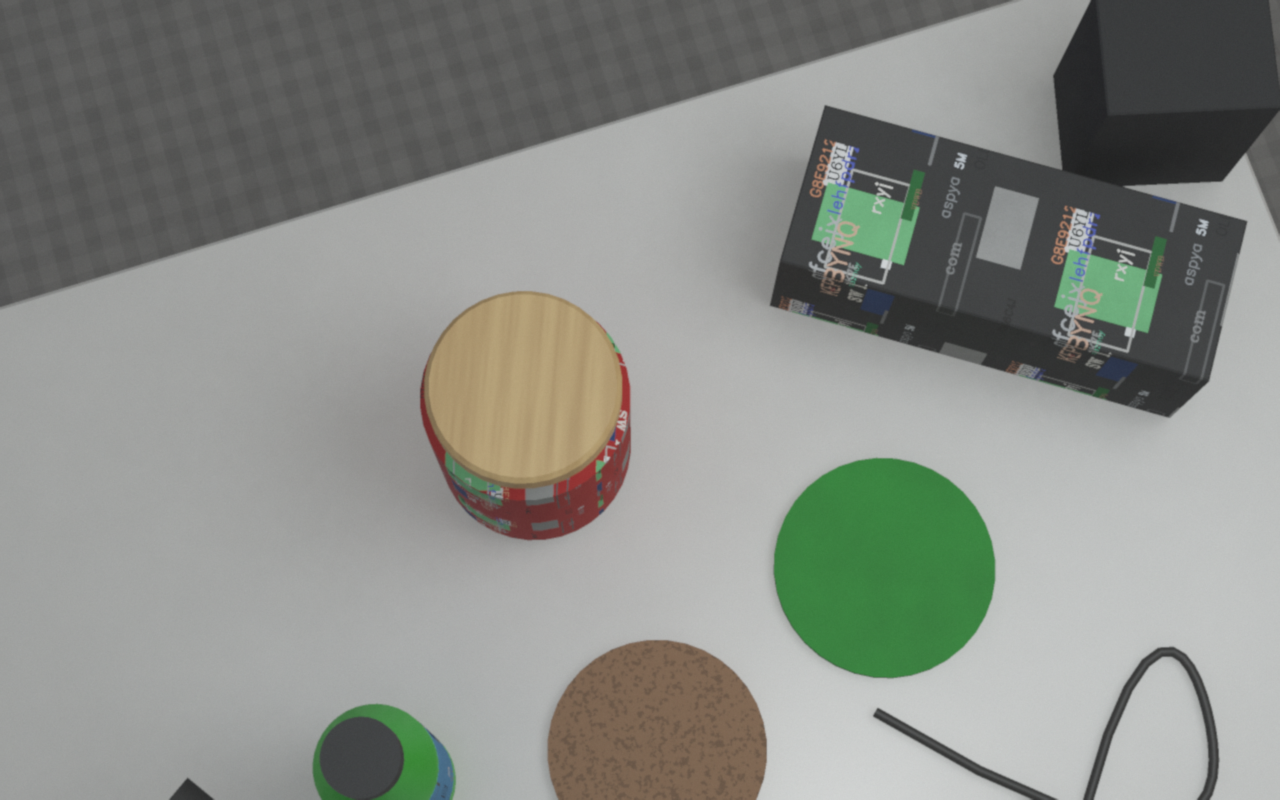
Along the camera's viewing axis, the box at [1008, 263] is 94.7 centimetres out.
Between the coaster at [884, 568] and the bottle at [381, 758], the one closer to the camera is the bottle.
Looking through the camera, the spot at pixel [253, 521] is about 99.4 centimetres away.
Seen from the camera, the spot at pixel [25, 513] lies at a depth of 99.5 centimetres.
